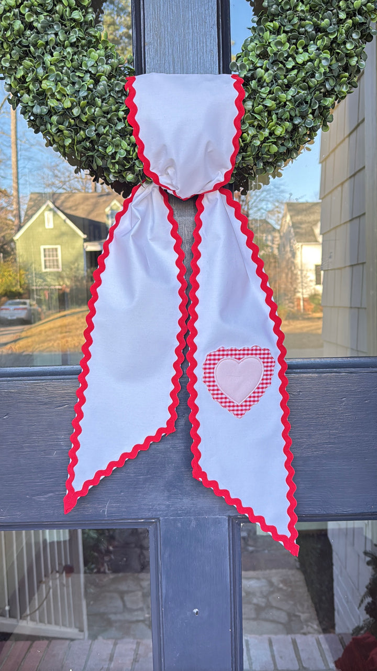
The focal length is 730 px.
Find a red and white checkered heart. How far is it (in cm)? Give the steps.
Pixel: (238, 376)
Edge pixels: (209, 392), (272, 357)
Apparent span = √((272 - 209)² + (392 - 357)²) = 72 px
Physical span ≈ 9.7 cm
Distance from the camera = focal length × physical span / apparent span = 730 × 9.7 / 72 = 98.3 cm
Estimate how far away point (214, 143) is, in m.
0.945
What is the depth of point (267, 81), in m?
0.942
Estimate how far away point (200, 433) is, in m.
0.983
